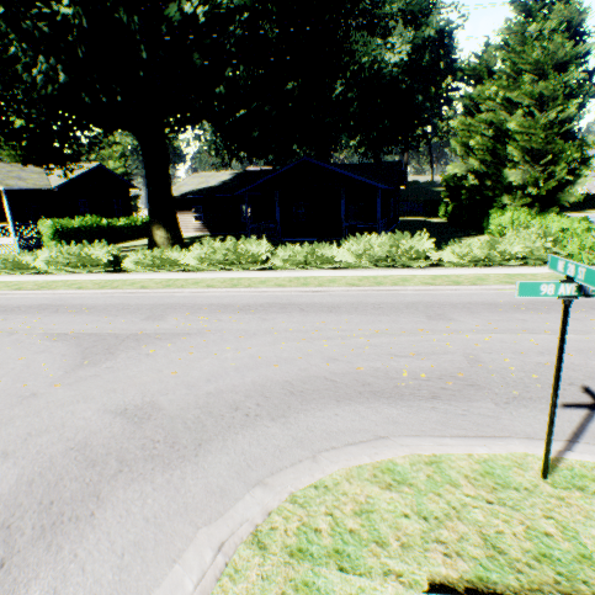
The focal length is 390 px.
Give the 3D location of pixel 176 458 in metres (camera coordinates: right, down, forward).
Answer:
(-1.58, 2.13, 5.24)

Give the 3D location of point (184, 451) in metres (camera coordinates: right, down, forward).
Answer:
(-1.52, 2.09, 5.38)

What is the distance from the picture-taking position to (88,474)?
16.6 feet

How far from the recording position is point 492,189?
28930 millimetres

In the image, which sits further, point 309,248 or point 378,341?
point 309,248

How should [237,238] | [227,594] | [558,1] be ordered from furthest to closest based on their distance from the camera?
1. [558,1]
2. [237,238]
3. [227,594]

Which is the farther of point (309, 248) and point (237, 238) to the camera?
point (237, 238)

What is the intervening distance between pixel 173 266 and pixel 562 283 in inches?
666

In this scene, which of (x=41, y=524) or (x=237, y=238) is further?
(x=237, y=238)

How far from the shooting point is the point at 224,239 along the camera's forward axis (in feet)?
107

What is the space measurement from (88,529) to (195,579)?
1434mm

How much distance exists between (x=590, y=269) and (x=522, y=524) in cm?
254

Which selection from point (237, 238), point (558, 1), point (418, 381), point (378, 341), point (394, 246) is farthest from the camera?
point (558, 1)

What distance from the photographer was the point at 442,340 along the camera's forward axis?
8739 millimetres

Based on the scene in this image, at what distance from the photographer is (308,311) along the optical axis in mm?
11563

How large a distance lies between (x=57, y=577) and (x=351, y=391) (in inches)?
176

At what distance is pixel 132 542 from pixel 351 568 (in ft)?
7.20

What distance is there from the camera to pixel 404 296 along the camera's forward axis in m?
12.7

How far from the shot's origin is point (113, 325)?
11148 mm

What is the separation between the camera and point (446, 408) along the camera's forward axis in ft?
19.9

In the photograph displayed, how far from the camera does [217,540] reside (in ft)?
12.9

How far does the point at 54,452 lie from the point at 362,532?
171 inches

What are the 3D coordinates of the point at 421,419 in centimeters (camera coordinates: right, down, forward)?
(186, 182, 578)
